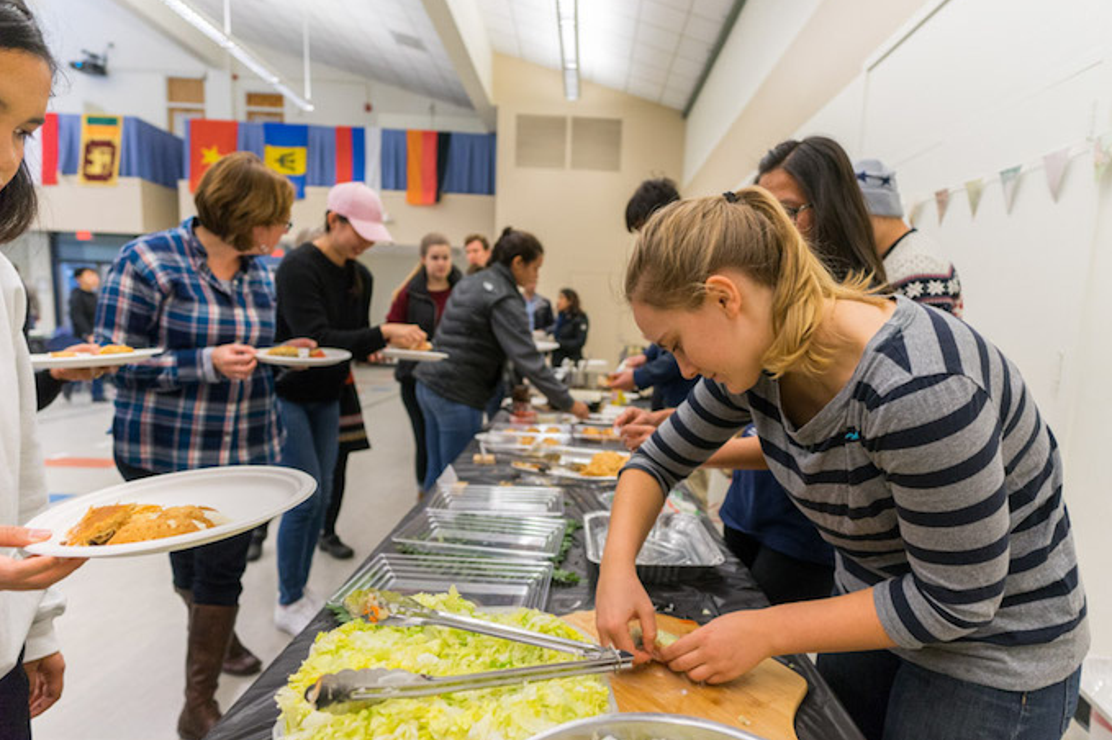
### what depth is the metal serving tongs at (441, 685) at
A: 1.7 metres B: 3.7 metres C: 0.8 metres D: 7.9 metres
C: 0.8 metres

### Tell me the distance from the viewpoint to the brown leather boot at (205, 668).
A: 5.5 metres B: 1.9 metres C: 3.2 metres
B: 1.9 metres

### How long is the metal serving tongs at (441, 685), measured along its longest visible side?
A: 1.2 metres B: 2.2 metres C: 0.3 metres D: 0.6 metres
C: 0.3 metres

